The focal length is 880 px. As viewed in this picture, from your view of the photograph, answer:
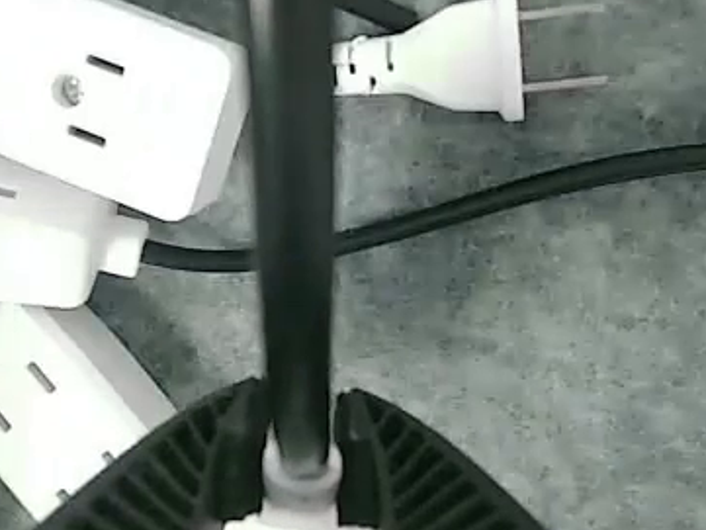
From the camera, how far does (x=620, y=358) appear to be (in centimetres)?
17.4

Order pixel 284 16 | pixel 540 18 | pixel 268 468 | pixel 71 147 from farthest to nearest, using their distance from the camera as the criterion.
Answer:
pixel 540 18
pixel 71 147
pixel 268 468
pixel 284 16

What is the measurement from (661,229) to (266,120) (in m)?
0.108

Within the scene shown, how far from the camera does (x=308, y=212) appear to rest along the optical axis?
0.094 metres

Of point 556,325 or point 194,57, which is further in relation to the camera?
point 556,325

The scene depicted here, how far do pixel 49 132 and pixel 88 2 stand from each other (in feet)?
0.072

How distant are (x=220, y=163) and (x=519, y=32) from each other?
63mm

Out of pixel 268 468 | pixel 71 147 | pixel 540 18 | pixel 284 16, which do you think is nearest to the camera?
pixel 284 16

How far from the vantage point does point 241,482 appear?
0.113m

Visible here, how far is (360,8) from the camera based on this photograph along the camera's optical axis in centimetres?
16.5

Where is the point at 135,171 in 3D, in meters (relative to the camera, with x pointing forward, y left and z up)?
(0.145, 0.035, 0.015)

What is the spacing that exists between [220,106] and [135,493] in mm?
65

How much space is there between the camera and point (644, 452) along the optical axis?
0.176 metres

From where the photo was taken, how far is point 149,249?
171mm

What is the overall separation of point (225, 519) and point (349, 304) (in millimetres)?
74

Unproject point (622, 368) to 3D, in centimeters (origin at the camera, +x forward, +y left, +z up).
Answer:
(17.4, -5.3, -2.1)

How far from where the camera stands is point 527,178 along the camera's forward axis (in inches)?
6.65

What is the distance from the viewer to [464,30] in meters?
0.157

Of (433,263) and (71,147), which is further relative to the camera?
(433,263)

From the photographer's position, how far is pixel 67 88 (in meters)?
0.146

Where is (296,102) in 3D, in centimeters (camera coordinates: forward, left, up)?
(8.5, 0.5, 1.6)

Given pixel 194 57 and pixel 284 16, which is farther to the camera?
pixel 194 57
